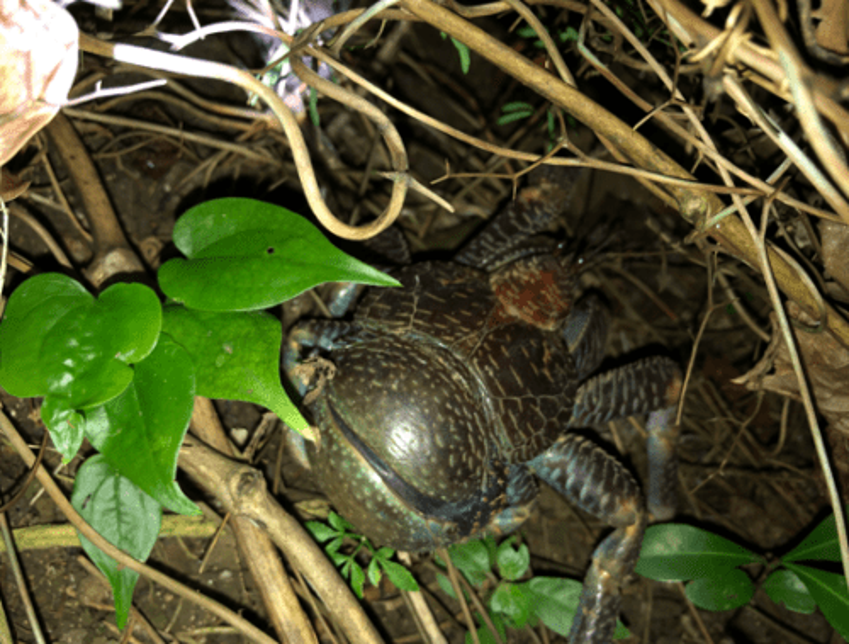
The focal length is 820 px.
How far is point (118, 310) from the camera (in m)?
0.33
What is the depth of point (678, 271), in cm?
59.2
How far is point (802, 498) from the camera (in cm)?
54.2
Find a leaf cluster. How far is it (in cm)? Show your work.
Pixel: (350, 556)
Edges: (308, 522), (415, 590)
Size in the image = √((415 - 308)² + (590 - 522)²) = 127 px
Real size ≈ 6.8 cm
Distance = focal length × real size / size in the image = 820 × 6.8 / 127 = 43.9 cm
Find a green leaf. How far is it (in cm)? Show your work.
Pixel: (253, 257)
Edges: (167, 262), (398, 284)
Size in the image = √((398 - 167)² + (284 - 262)²) = 232 px
Real size ≈ 9.7 cm
Distance = focal length × real size / size in the image = 820 × 9.7 / 232 = 34.3 cm
